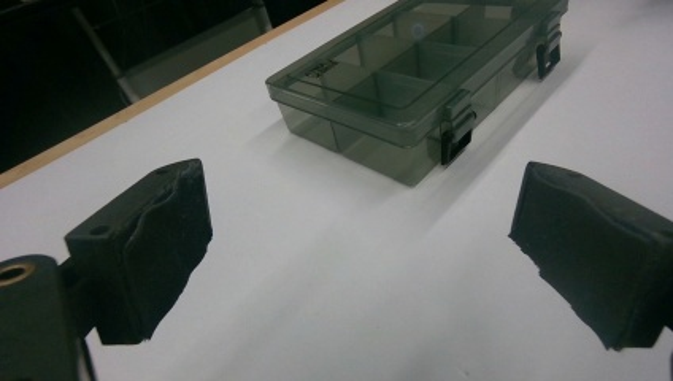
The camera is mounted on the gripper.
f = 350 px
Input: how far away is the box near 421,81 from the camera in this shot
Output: roughly 0.214 metres
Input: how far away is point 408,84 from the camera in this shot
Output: roughly 0.222 metres
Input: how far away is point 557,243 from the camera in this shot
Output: roughly 0.081 metres
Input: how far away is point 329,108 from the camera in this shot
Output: roughly 0.215 metres
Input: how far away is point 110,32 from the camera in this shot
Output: roughly 1.418 metres
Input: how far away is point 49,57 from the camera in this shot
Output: roughly 1.348 metres
